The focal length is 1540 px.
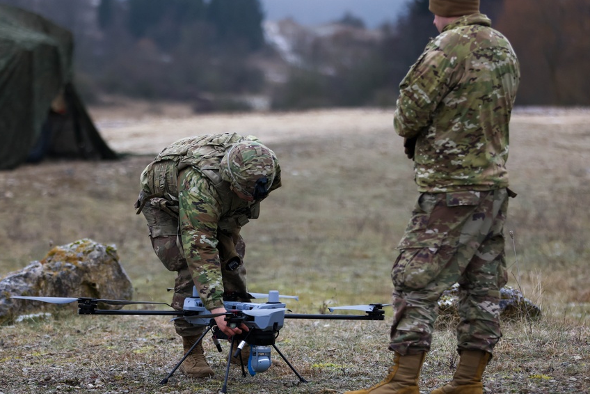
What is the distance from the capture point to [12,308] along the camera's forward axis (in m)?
14.2

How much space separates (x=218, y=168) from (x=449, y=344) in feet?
10.3

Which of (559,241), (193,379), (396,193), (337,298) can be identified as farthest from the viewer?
(396,193)

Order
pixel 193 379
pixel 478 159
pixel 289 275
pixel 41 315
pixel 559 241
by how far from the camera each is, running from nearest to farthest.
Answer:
pixel 478 159, pixel 193 379, pixel 41 315, pixel 289 275, pixel 559 241

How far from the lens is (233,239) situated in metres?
10.3

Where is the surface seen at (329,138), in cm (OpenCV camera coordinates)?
(99, -167, 4433)

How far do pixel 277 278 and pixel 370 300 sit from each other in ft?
10.9

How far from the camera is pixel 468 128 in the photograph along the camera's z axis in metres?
8.04

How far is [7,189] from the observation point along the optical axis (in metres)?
30.4

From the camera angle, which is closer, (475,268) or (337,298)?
(475,268)

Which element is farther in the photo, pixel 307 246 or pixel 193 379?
pixel 307 246

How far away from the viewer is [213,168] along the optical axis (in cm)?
936

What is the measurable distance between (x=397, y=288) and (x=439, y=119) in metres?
0.92

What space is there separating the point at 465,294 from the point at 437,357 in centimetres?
255

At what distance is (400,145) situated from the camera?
4384 cm

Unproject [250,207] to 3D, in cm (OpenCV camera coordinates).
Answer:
(-29, 7, 997)

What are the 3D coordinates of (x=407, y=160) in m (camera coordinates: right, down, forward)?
(3.04, -0.99, 41.69)

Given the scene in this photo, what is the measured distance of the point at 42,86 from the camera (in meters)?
34.4

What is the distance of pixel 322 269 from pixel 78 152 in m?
16.3

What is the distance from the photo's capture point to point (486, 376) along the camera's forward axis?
9820 millimetres

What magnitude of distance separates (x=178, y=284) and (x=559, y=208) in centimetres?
2174

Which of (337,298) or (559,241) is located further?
(559,241)

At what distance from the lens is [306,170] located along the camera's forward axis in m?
37.8
